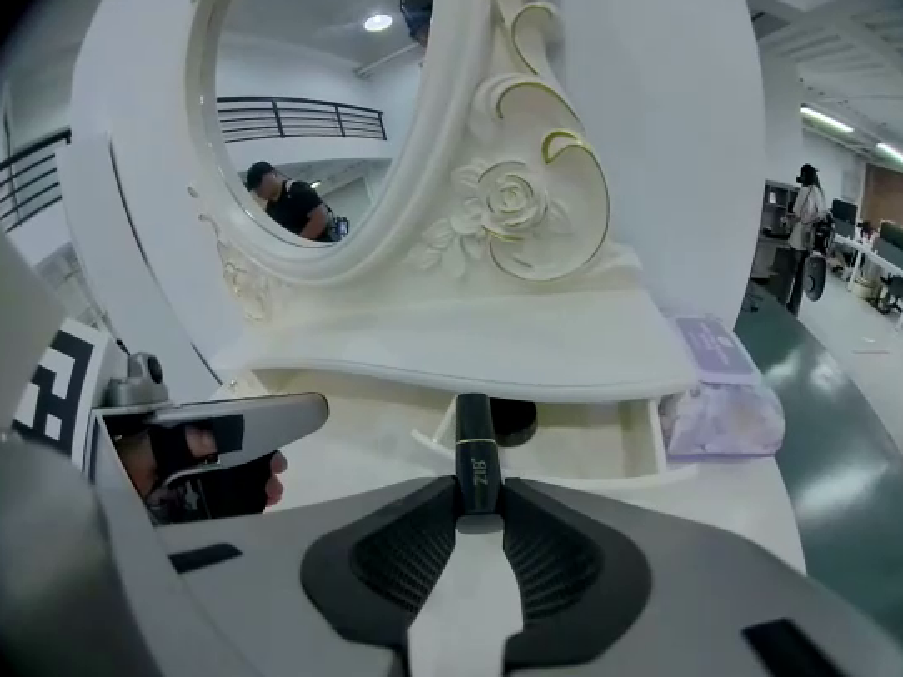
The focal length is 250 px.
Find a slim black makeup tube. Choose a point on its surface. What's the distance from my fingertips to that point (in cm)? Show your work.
Where the fingertips would meet: at (466, 473), depth: about 10.7 cm
Slim black makeup tube: at (477, 441), depth: about 11.6 cm
Ahead = object depth - fingertip depth = 11.6 - 10.7 = 0.9 cm
Right of the fingertips: about 0.5 cm
Down from the fingertips: about -1.2 cm
Total distance = sqrt(ahead^2 + right^2 + down^2) = sqrt(0.9^2 + 0.5^2 + (-1.2)^2) = 1.6 cm
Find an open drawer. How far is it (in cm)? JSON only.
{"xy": [605, 447], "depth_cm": 18.5}
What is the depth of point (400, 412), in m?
0.291
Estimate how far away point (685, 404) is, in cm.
15.2
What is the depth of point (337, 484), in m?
0.222
